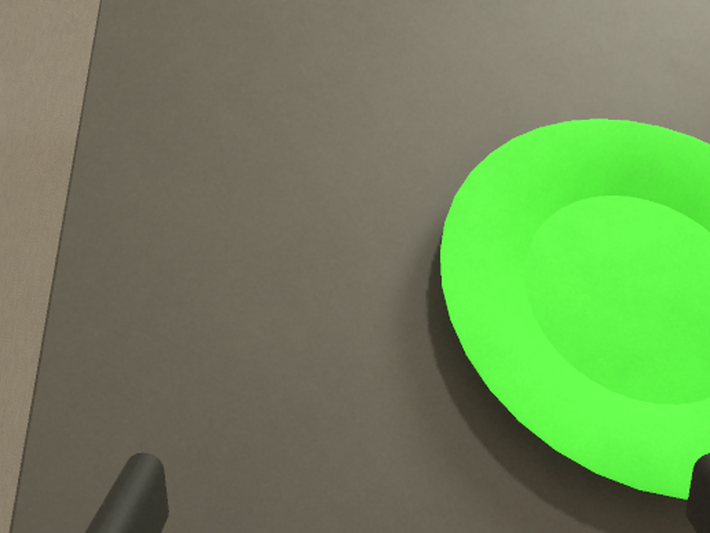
Input: Which of point column 341, row 123 and the plate seen at column 639, row 302 is at the greater distance from the camera? Return JSON.
Output: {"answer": "point column 341, row 123"}
Input: What is the distance between the camera and point column 84, row 507 in centimeters? Return JSON.
Output: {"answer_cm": 27.6}
Input: Between point column 497, row 477 and the plate seen at column 639, row 302, what's the distance in centimeters? Return JSON.
Output: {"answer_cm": 11.6}
